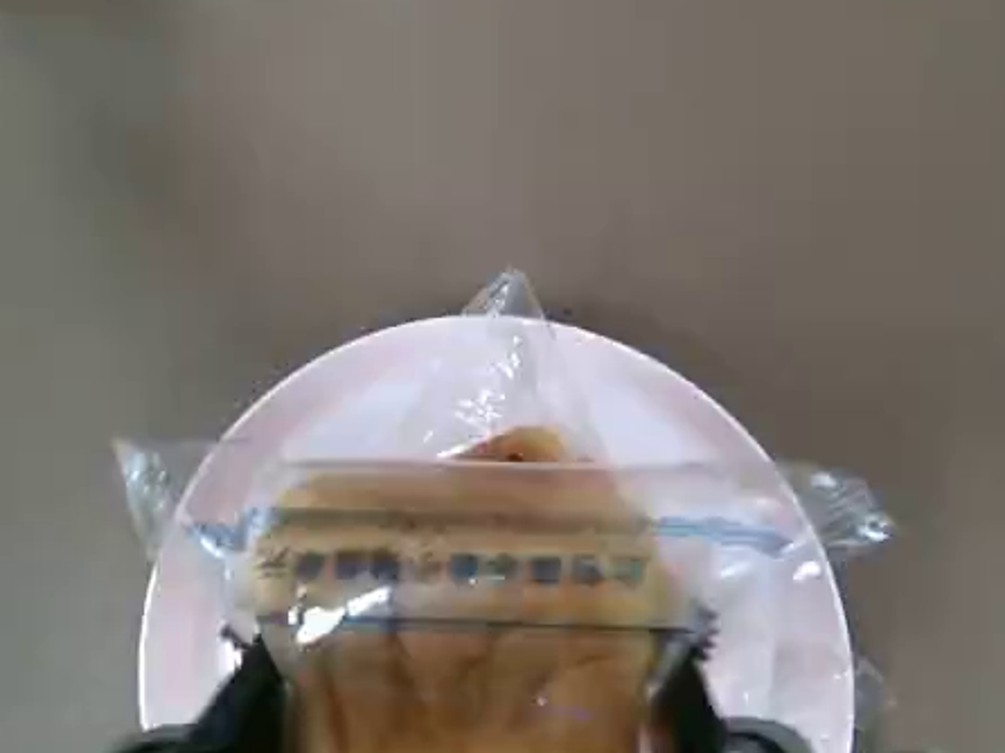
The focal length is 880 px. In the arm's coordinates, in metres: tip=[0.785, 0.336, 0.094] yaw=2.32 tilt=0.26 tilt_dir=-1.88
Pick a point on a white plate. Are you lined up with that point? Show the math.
White plate: at (359, 388)
Where the gripper would land: (477, 654)
Error right in the image ≈ -0.047 m
Error up in the image ≈ 0.053 m
Image right, in the arm's axes = (cos(yaw), sin(yaw)) = (cos(2.32), sin(2.32)) = (-0.681, 0.732)
Image up, in the arm's axes = (-sin(yaw), cos(yaw)) = (-0.732, -0.681)
Move = error right × image right + error up × image up = -0.047 × (-0.681, 0.732) + 0.053 × (-0.732, -0.681) = (-0.007, -0.070) m
Goal = tip + move = (0.785, 0.336) + (-0.007, -0.070) = (0.778, 0.266) m
Length of the move = √((-0.007)² + (-0.070)²) = 0.070 m
Lined up (within 0.02 m)? 0.070 ≥ 0.02, so no
